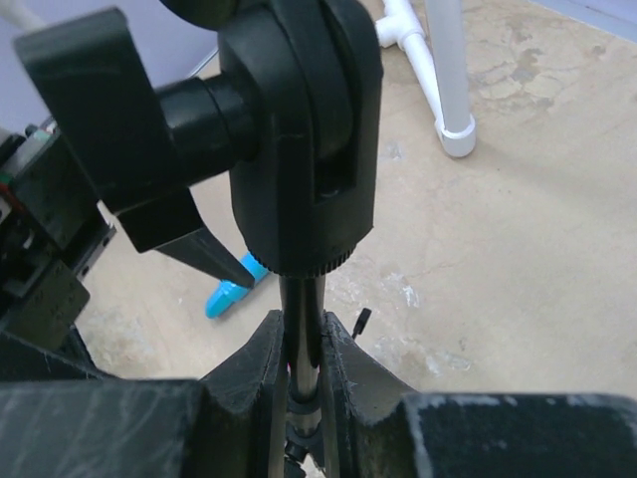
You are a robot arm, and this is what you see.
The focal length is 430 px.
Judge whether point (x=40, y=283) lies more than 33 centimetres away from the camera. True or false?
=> False.
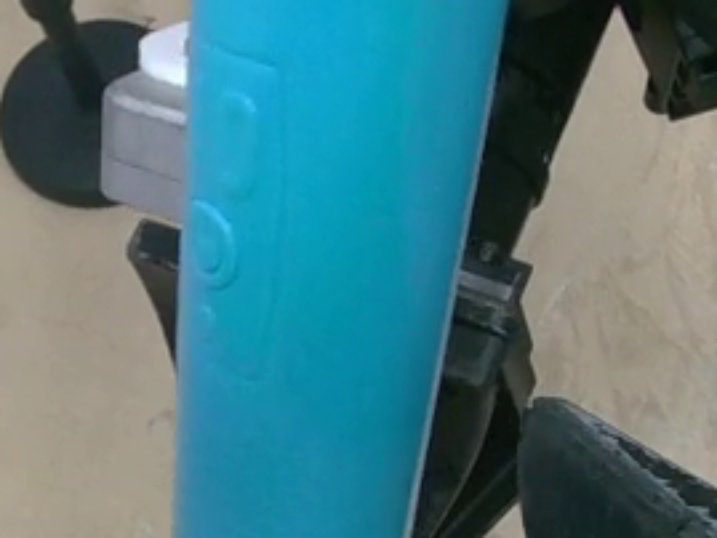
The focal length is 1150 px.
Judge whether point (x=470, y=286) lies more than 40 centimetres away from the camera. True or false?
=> False.
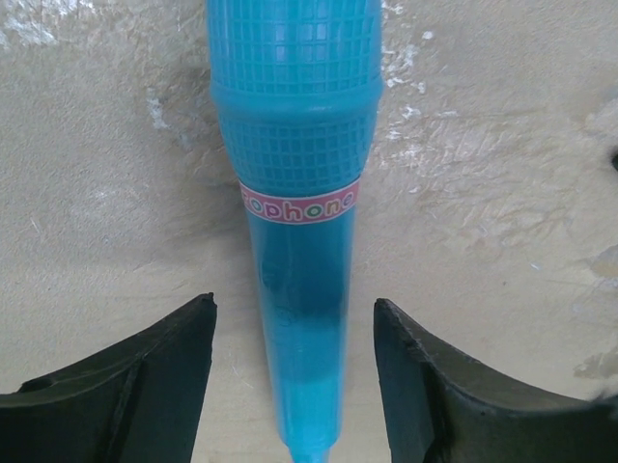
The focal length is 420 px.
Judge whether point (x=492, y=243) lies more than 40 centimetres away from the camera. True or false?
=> False.
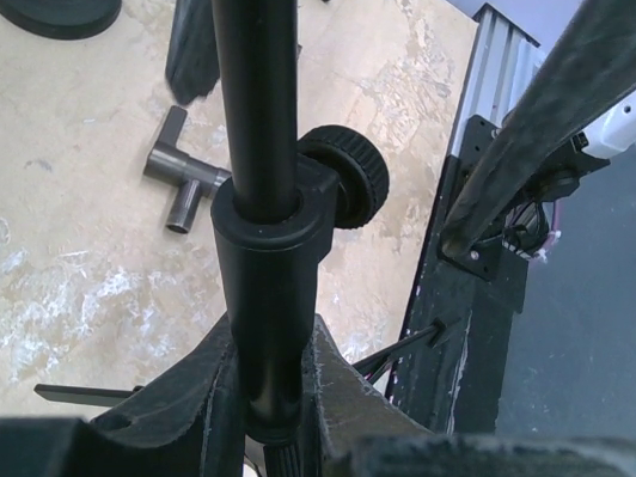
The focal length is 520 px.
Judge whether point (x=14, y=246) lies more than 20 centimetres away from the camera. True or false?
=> True.
